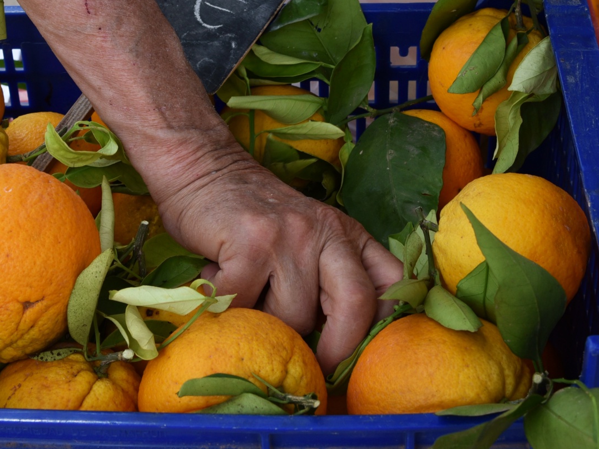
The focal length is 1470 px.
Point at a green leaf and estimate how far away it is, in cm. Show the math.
Pixel: (520, 294)
Edges: (461, 203), (542, 350)
Size in pixels = √((542 − 461)² + (350 − 203)²) = 168 px
Actual size ≈ 7.4 cm
Depth = focal length × actual size ÷ size in pixels = 1470 × 7.4 ÷ 168 = 64.8 cm
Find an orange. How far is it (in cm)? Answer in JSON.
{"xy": [3, 260], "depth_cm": 67.6}
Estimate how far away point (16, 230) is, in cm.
68.0
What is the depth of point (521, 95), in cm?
77.0
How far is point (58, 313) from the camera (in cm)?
69.8
